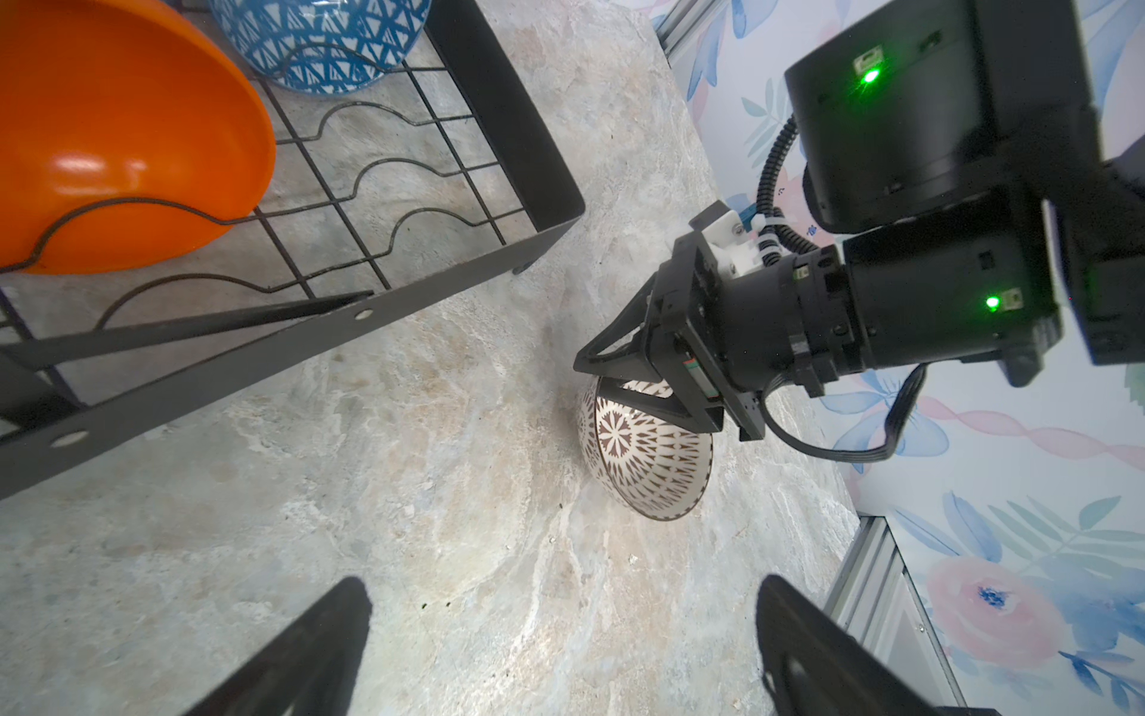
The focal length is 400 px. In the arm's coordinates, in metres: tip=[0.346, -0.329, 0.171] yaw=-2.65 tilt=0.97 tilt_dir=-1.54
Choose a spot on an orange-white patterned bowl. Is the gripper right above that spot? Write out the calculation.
Orange-white patterned bowl: pixel (650, 460)
Going straight down, the gripper lands at: (400, 563)
Gap right in the picture ≈ 0.166 m
Gap up in the picture ≈ 0.060 m
Picture right, in the arm's axes = (cos(yaw), sin(yaw)) = (cos(-2.65), sin(-2.65)) = (-0.882, -0.472)
Picture up, in the arm's axes = (-sin(yaw), cos(yaw)) = (0.472, -0.882)
Move = gap right × picture right + gap up × picture up = 0.166 × (-0.882, -0.472) + 0.060 × (0.472, -0.882) = (-0.118, -0.131) m
New position = tip + move = (0.346, -0.329) + (-0.118, -0.131) = (0.228, -0.460) m
Length of the move = √((-0.118)² + (-0.131)²) = 0.176 m
Lined up (within 0.02 m)? 0.176 ≥ 0.02, so no
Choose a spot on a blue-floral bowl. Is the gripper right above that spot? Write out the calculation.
Blue-floral bowl: pixel (324, 46)
Going straight down, the gripper lands at: (400, 563)
Gap right in the picture ≈ -0.087 m
Gap up in the picture ≈ 0.272 m
Picture right, in the arm's axes = (cos(yaw), sin(yaw)) = (cos(-2.65), sin(-2.65)) = (-0.882, -0.472)
Picture up, in the arm's axes = (-sin(yaw), cos(yaw)) = (0.472, -0.882)
Move = gap right × picture right + gap up × picture up = -0.087 × (-0.882, -0.472) + 0.272 × (0.472, -0.882) = (0.205, -0.199) m
New position = tip + move = (0.346, -0.329) + (0.205, -0.199) = (0.551, -0.528) m
Length of the move = √(0.205² + (-0.199)²) = 0.286 m
Lined up (within 0.02 m)? 0.286 ≥ 0.02, so no
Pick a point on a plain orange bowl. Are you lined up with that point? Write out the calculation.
Plain orange bowl: pixel (133, 113)
Going straight down, the gripper lands at: (400, 563)
Gap right in the picture ≈ -0.134 m
Gap up in the picture ≈ 0.157 m
Picture right, in the arm's axes = (cos(yaw), sin(yaw)) = (cos(-2.65), sin(-2.65)) = (-0.882, -0.472)
Picture up, in the arm's axes = (-sin(yaw), cos(yaw)) = (0.472, -0.882)
Move = gap right × picture right + gap up × picture up = -0.134 × (-0.882, -0.472) + 0.157 × (0.472, -0.882) = (0.192, -0.075) m
New position = tip + move = (0.346, -0.329) + (0.192, -0.075) = (0.538, -0.404) m
Length of the move = √(0.192² + (-0.075)²) = 0.206 m
Lined up (within 0.02 m)? 0.206 ≥ 0.02, so no
